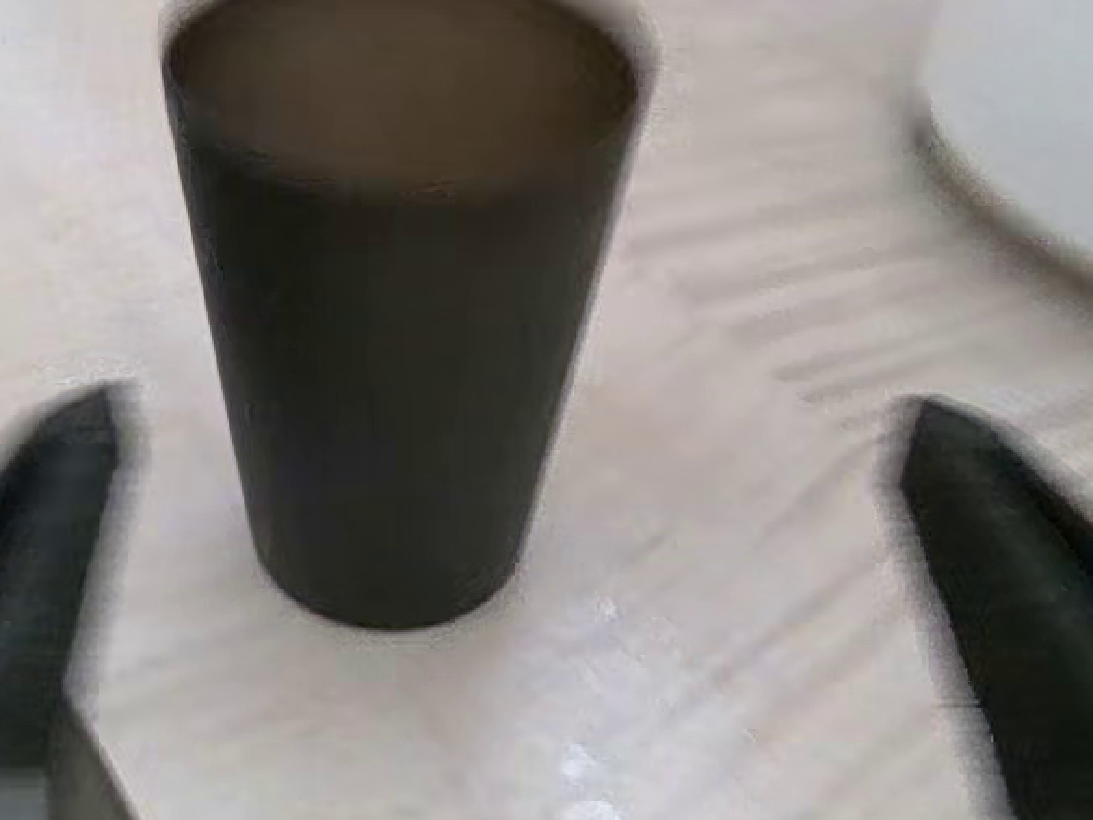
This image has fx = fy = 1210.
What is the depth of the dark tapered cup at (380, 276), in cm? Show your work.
Real span ≈ 6.7 cm
Edge pixels: (192, 227), (580, 329)
Apparent span = √((580 - 192)² + (329 - 227)²) = 401 px
Distance = focal length × real span / apparent span = 1210 × 6.7 / 401 = 20.2 cm
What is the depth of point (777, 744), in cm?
23.5
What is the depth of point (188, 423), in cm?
29.5
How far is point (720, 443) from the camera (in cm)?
29.1
